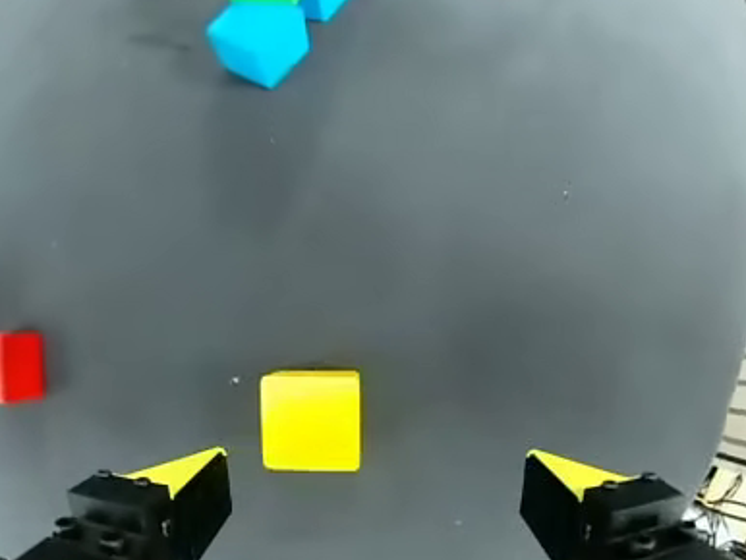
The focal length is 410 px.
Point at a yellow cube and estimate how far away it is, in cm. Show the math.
Position in the image: (310, 406)
Edge pixels: (261, 420), (358, 420)
Apparent size = 358 − 261 = 97 px
Actual size ≈ 3.0 cm
Depth = focal length × actual size / apparent size = 410 × 3.0 / 97 = 12.7 cm
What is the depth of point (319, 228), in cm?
15.7
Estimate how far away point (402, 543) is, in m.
0.147
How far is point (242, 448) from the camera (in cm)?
14.8
